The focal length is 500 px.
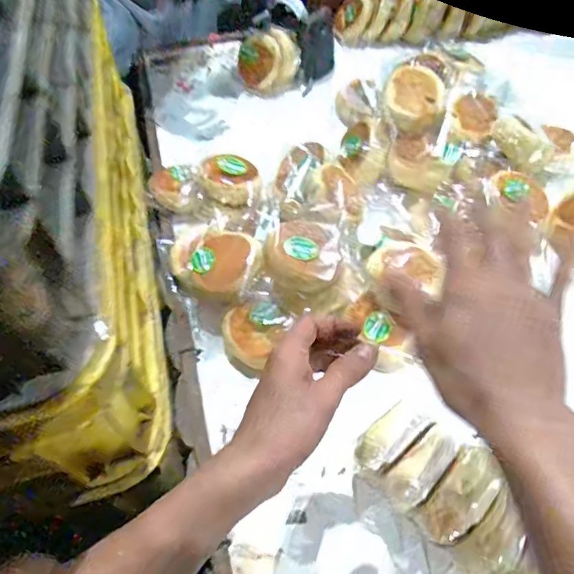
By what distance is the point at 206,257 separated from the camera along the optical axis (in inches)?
23.75

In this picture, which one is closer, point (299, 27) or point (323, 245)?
point (323, 245)

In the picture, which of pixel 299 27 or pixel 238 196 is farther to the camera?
pixel 299 27

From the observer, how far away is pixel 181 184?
0.711m

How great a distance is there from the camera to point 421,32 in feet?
3.263

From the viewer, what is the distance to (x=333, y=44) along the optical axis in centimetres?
97.3

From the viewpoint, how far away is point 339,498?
491mm

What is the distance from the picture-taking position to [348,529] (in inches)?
18.73

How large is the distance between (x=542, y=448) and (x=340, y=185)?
0.453m

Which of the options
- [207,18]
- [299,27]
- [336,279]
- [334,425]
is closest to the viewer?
[334,425]

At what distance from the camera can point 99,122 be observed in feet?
1.470

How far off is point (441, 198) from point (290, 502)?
43.2cm

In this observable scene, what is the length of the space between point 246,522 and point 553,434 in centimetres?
33.0

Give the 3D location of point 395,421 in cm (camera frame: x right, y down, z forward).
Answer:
(9.8, 12.2, 45.6)

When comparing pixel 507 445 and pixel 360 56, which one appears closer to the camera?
pixel 507 445

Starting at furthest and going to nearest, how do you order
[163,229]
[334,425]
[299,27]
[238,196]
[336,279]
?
[299,27], [163,229], [238,196], [336,279], [334,425]

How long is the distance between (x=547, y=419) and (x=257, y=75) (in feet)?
2.636

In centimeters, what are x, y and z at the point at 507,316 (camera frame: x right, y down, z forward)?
(12.9, 1.7, 29.4)

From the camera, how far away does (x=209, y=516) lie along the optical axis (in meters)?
0.299

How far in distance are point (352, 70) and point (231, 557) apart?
884 mm

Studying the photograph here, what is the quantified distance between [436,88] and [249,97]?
0.355 m

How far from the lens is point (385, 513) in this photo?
0.475 m

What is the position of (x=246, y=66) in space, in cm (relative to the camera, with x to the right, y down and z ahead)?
(-7.4, -39.8, 90.9)
